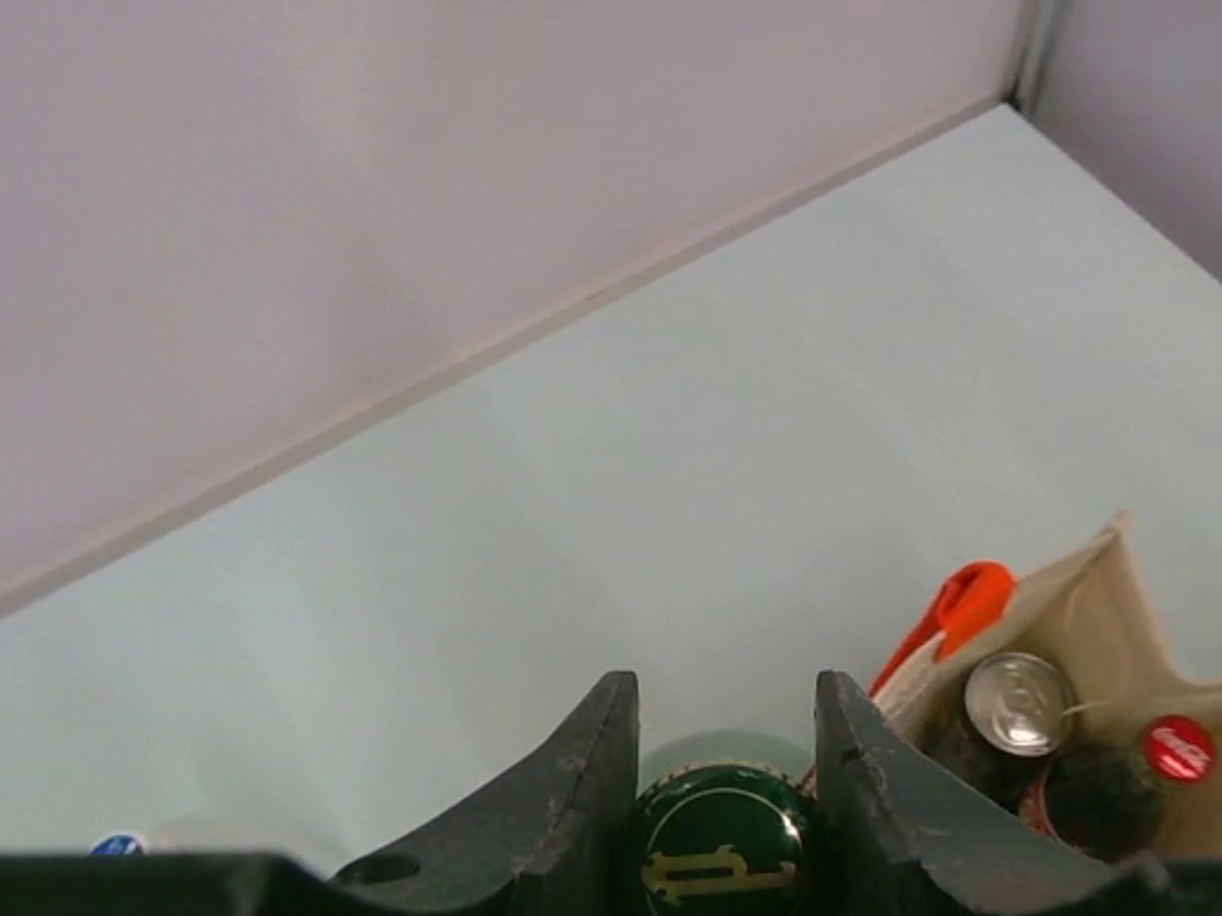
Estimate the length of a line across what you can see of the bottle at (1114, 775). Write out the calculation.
Actual span: about 4.7 cm
Edges: (1081, 748), (1164, 815)
Apparent span = sqrt((1164 - 1081)^2 + (815 - 748)^2) = 107 px
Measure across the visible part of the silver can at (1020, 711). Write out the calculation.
Actual span: about 5.2 cm
Edges: (1020, 653), (1020, 755)
Apparent span = 755 - 653 = 102 px
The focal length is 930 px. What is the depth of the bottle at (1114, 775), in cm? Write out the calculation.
Depth = focal length * actual span / apparent span = 930 * 4.7 / 107 = 40.9 cm
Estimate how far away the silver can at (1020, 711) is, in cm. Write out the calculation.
Depth = focal length * actual span / apparent span = 930 * 5.2 / 102 = 47.4 cm
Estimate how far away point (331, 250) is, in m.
0.619
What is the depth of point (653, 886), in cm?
10.4
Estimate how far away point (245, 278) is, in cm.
60.1
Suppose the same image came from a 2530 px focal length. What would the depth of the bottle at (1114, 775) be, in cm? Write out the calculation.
Depth = focal length * actual span / apparent span = 2530 * 4.7 / 107 = 111.1 cm
